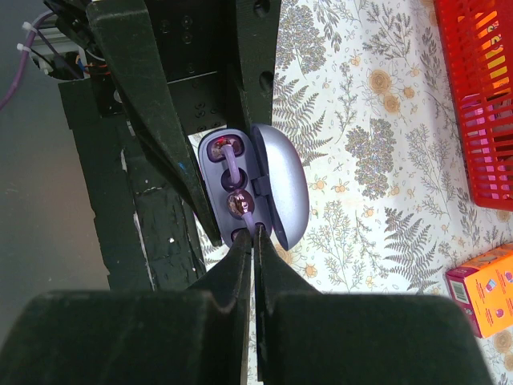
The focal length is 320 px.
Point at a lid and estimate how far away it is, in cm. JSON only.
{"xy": [284, 186], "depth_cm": 14.0}
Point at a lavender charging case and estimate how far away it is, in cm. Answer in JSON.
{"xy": [268, 158], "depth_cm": 13.6}
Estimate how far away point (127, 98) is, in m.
0.14
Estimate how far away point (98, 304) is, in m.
0.03
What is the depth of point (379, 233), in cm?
50.5
